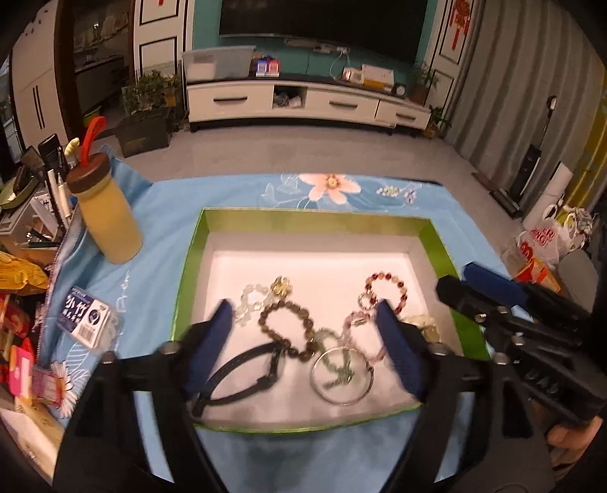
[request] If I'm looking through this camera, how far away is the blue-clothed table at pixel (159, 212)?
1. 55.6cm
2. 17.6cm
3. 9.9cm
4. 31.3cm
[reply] 4.
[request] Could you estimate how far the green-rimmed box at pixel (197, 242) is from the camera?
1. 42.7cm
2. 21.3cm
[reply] 2.
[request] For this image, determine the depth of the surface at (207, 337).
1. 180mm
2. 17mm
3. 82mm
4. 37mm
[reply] 3.
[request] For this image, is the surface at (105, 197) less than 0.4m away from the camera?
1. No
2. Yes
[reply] 2.
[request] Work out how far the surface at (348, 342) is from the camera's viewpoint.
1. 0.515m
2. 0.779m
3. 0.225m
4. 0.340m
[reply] 3.
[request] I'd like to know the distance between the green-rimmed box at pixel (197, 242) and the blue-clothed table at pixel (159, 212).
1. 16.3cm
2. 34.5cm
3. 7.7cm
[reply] 1.
